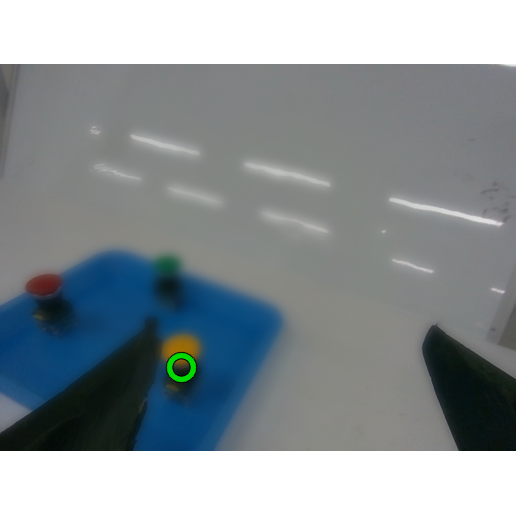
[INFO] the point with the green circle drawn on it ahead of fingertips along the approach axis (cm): 14.2
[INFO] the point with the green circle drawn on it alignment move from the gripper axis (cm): left 9.1 / down 17.5
